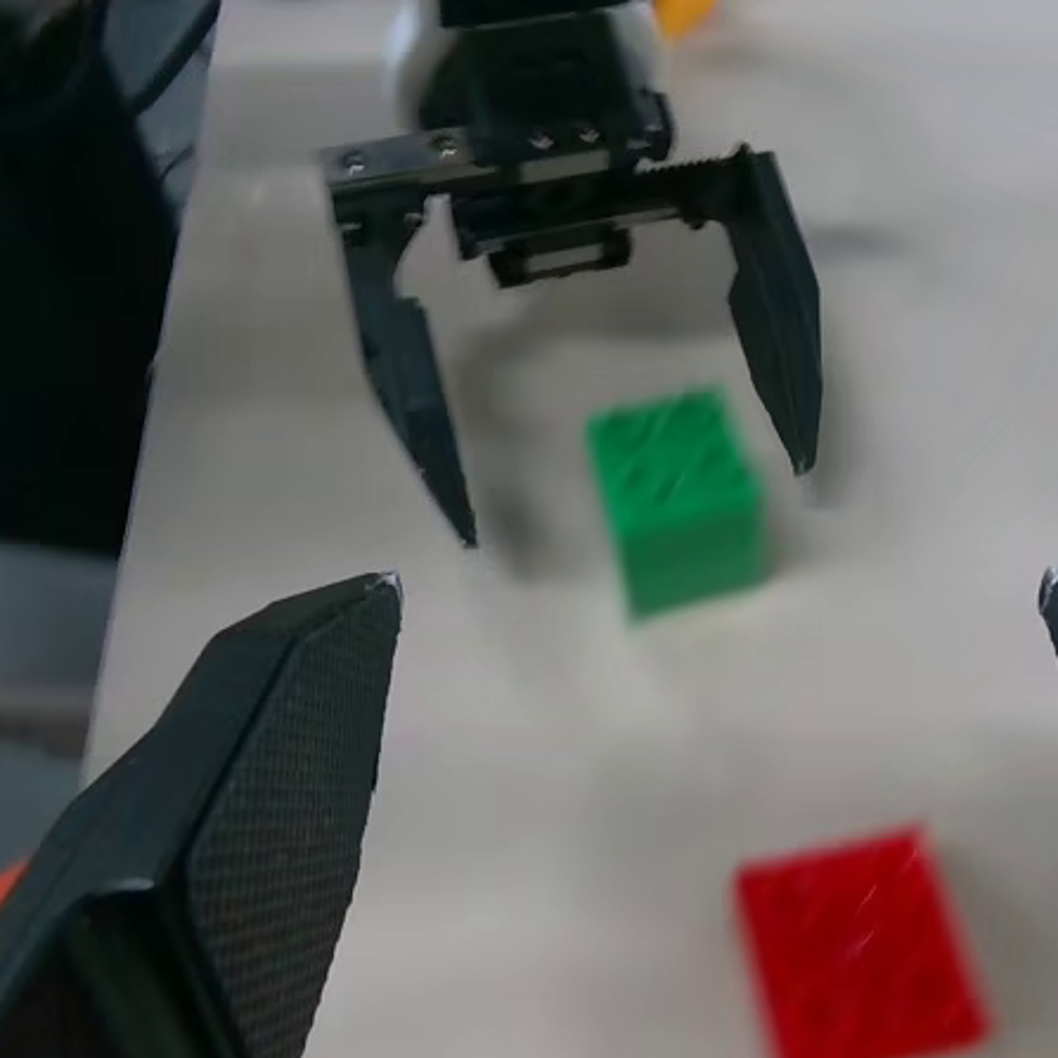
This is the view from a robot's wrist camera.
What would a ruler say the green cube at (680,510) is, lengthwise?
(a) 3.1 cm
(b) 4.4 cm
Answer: (b) 4.4 cm
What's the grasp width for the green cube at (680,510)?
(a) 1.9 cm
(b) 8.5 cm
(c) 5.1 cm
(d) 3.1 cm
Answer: (d) 3.1 cm
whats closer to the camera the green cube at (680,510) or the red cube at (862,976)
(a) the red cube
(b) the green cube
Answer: (a) the red cube
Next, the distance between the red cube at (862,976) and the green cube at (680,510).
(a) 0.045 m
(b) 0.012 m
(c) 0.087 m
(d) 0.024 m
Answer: (c) 0.087 m
